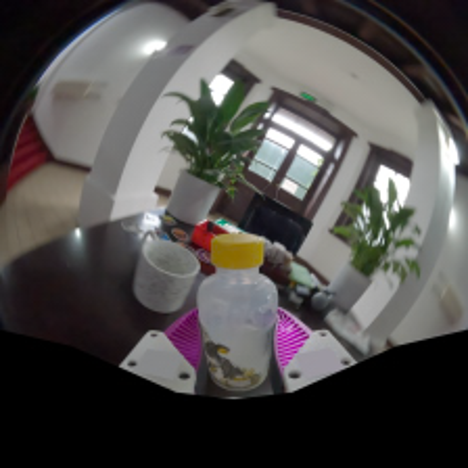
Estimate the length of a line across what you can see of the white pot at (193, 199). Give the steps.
Physical span: about 13.8 cm
Opposite edges: (173, 190), (209, 208)
Span in the image = sqrt((209 - 173)^2 + (208 - 190)^2) = 40 px
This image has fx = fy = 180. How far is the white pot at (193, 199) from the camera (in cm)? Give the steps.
Depth = focal length * physical span / span in the image = 180 * 13.8 / 40 = 62.1 cm
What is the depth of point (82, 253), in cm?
23.8
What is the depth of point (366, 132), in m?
2.52
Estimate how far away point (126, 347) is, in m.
0.16
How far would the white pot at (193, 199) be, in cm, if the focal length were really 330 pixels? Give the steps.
Depth = focal length * physical span / span in the image = 330 * 13.8 / 40 = 113.8 cm
